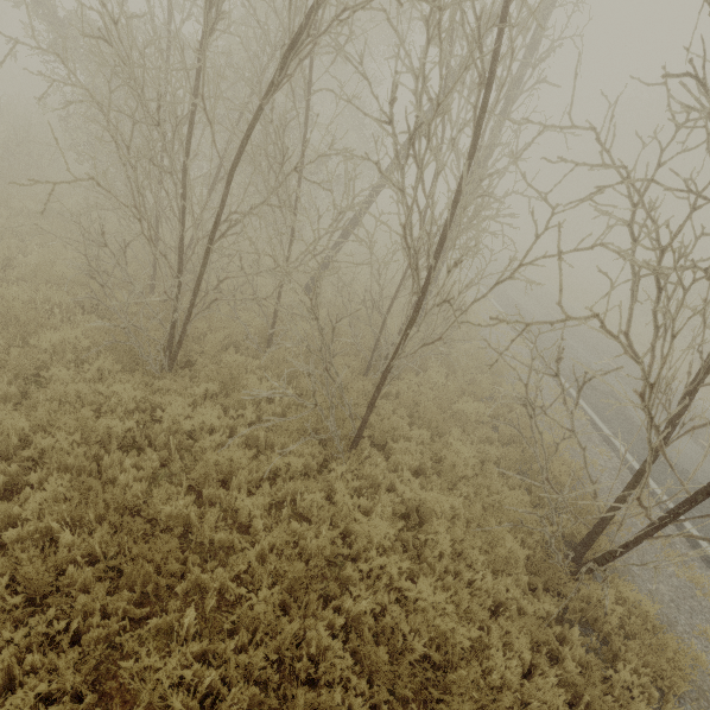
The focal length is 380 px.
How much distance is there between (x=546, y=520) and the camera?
20.6ft

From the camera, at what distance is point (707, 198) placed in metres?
2.78

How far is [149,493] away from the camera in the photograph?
16.4 ft

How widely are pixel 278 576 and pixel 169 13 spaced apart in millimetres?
9151

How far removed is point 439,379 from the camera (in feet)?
31.1

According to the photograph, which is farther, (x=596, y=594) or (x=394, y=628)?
(x=596, y=594)

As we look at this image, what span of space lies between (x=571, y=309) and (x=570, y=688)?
21.6 meters

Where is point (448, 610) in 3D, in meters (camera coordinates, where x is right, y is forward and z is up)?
(1.08, 4.43, -2.98)

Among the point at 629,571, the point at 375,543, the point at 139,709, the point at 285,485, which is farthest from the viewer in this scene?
the point at 629,571

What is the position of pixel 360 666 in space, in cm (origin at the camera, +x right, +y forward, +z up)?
(6, 406, -335)

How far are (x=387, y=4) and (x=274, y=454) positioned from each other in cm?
2003

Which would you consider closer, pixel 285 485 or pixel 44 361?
pixel 285 485

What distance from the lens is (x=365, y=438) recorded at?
22.4 feet

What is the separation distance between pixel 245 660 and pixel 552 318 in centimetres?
1900

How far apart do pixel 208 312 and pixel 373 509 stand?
186 inches

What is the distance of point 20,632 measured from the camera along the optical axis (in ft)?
10.2

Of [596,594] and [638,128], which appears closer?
[596,594]

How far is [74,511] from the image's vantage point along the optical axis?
4203 millimetres

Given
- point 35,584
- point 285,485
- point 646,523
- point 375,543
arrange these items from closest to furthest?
point 35,584
point 375,543
point 285,485
point 646,523

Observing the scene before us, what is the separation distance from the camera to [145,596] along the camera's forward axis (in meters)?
4.02

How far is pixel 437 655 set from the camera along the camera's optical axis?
156 inches

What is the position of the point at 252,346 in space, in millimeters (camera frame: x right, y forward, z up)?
(-2249, 8272, 187)
